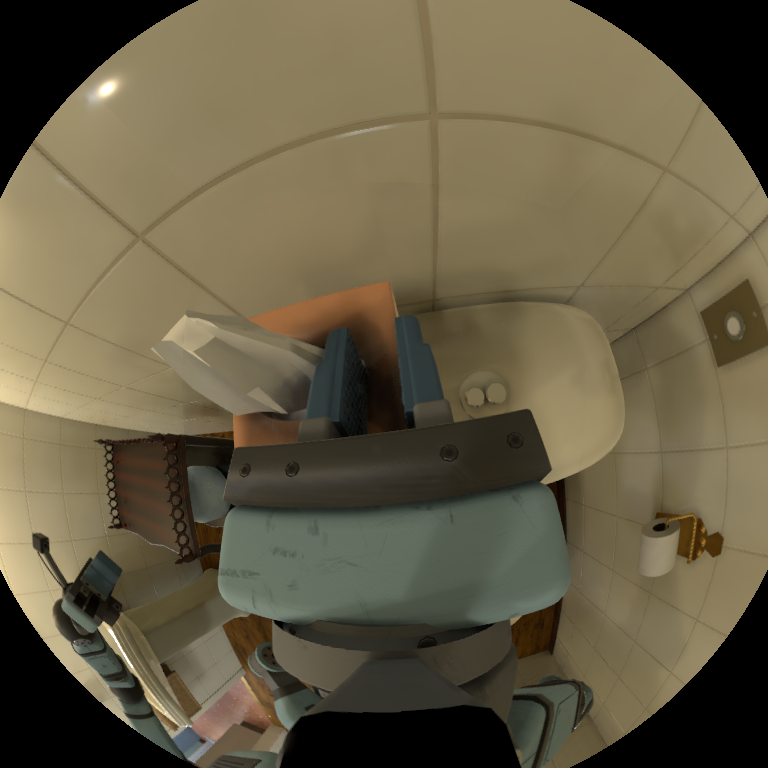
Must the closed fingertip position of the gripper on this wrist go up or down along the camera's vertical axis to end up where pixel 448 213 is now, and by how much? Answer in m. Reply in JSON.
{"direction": "up", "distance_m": 0.103}

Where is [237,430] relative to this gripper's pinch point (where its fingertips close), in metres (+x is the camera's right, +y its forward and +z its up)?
(-0.092, 0.015, -0.047)

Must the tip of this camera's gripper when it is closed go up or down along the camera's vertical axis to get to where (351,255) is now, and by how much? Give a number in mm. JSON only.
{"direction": "up", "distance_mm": 84}

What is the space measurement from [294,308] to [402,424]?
0.102m

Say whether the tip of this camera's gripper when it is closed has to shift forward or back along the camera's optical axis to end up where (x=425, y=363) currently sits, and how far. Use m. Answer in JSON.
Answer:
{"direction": "back", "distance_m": 0.039}

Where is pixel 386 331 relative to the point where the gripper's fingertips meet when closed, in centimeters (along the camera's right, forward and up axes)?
(0.4, 1.2, 1.2)

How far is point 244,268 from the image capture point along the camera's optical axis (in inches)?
6.74

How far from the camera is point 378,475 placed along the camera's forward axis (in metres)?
0.062

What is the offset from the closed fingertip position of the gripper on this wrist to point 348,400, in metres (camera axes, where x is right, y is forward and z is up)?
(-0.011, -0.031, -0.024)

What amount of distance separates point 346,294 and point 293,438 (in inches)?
3.64

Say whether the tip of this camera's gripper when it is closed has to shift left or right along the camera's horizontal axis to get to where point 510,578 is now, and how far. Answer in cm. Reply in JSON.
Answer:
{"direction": "right", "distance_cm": 2.9}

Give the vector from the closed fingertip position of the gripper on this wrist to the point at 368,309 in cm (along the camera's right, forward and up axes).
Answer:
(-0.7, 1.7, 2.7)

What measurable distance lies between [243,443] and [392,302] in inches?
5.00

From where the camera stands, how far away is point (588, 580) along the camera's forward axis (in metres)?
0.528

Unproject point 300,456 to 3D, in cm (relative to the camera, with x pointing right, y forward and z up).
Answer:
(-2.4, 6.9, -2.1)

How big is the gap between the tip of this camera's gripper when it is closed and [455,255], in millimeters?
130

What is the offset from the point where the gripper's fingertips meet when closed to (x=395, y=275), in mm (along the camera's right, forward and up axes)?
(13, 87, 81)

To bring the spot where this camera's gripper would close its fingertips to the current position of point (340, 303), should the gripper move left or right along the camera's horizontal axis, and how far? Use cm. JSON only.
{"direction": "left", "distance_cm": 2.5}

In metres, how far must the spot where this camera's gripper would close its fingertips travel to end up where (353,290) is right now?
0.050

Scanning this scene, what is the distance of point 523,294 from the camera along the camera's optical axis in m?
0.265
